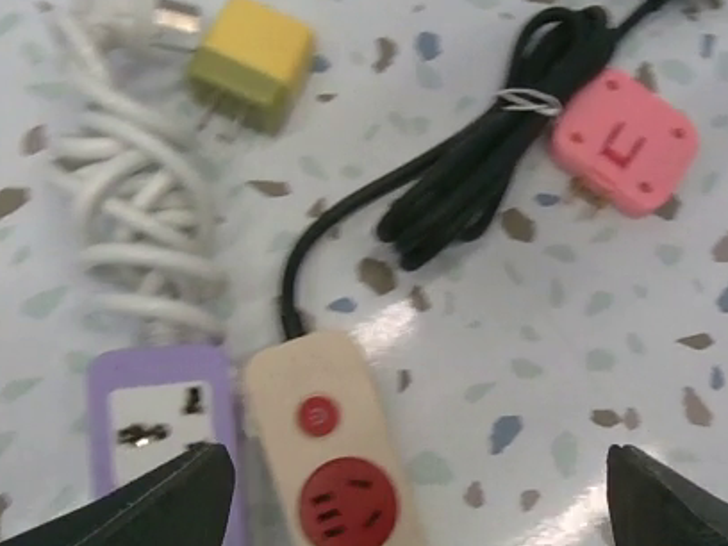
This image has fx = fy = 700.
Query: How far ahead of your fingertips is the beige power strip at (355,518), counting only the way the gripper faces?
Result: approx. 4.0 cm
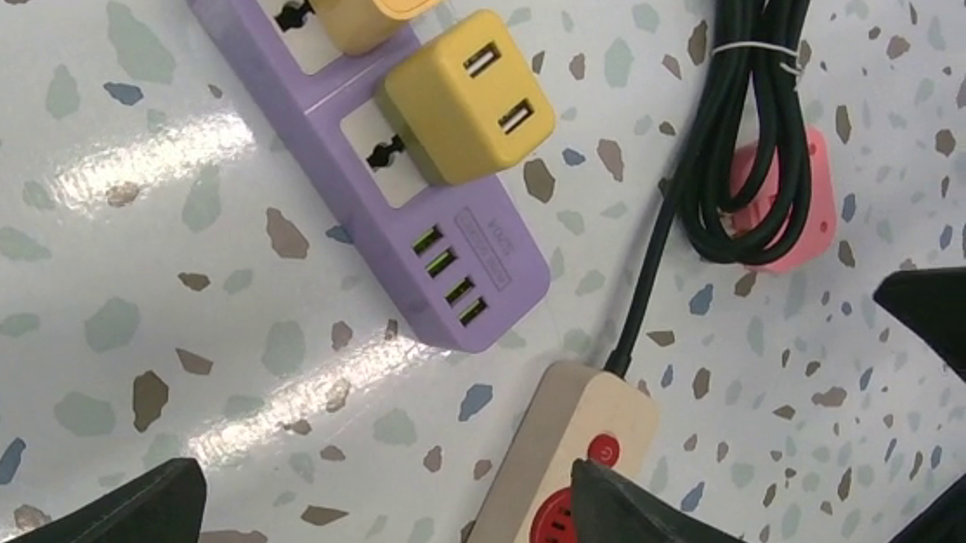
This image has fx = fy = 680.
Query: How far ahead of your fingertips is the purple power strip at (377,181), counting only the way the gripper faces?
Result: approx. 11.1 cm
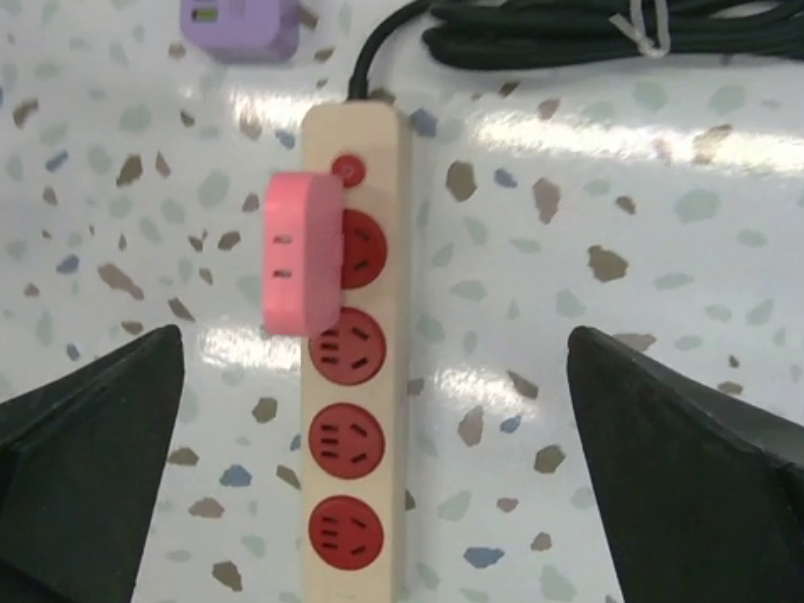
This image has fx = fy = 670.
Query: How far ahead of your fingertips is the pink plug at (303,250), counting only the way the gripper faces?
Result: approx. 7.9 cm
